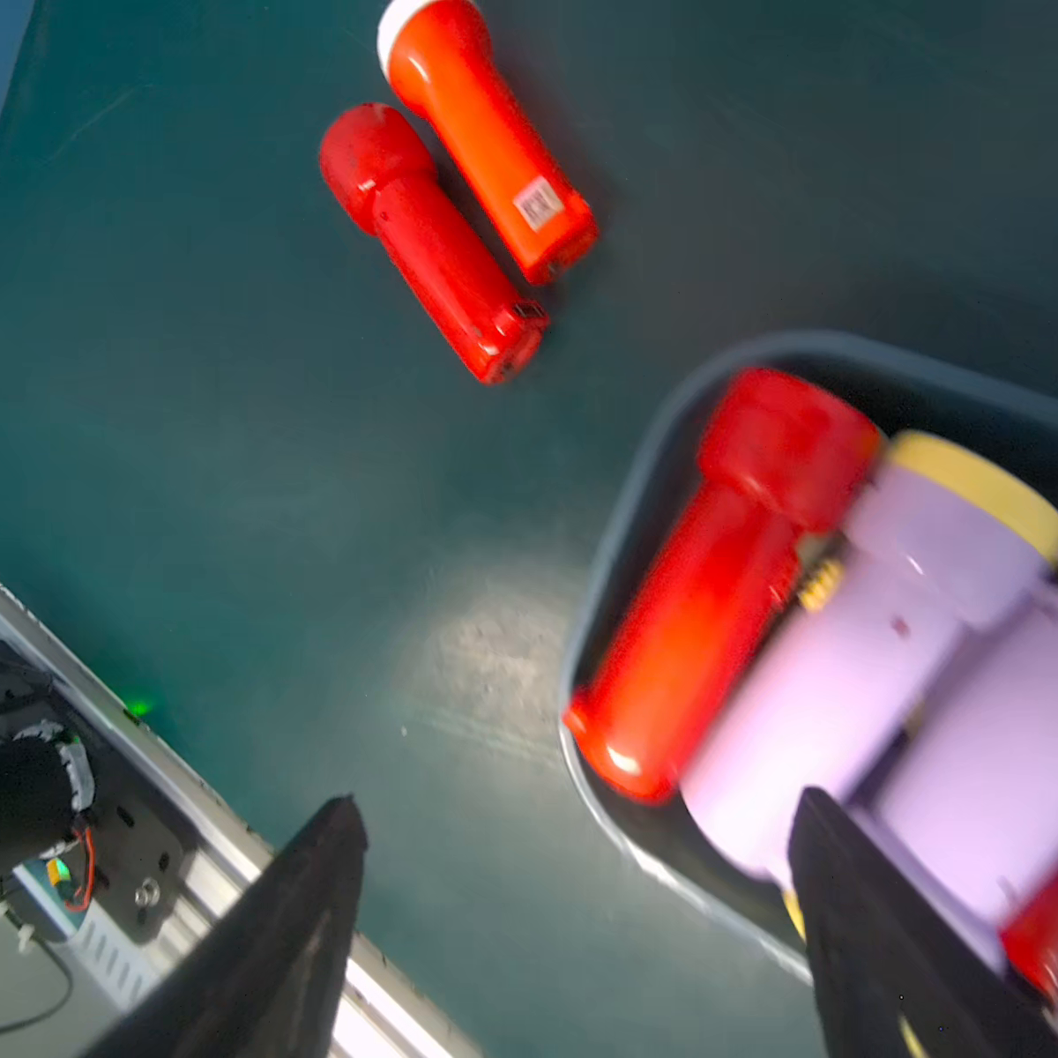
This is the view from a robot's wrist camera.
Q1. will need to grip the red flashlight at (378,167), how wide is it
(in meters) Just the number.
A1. 0.034

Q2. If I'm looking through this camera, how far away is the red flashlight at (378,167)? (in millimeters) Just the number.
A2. 249

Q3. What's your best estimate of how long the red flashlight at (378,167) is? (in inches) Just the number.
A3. 4.9

